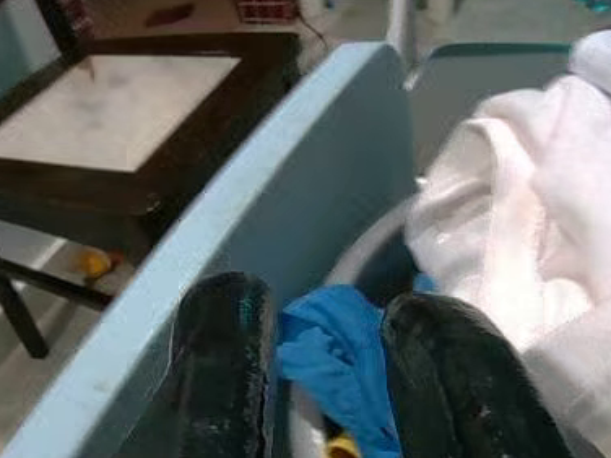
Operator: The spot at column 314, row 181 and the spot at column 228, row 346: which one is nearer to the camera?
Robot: the spot at column 228, row 346
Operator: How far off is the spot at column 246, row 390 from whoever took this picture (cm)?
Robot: 6.9 centimetres
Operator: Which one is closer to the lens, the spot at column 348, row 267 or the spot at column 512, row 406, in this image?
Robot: the spot at column 512, row 406
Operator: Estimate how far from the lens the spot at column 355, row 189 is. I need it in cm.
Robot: 42.3 centimetres
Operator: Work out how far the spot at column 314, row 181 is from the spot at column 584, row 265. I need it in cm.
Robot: 21.0 centimetres
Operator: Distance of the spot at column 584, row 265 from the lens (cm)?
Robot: 17.8 centimetres
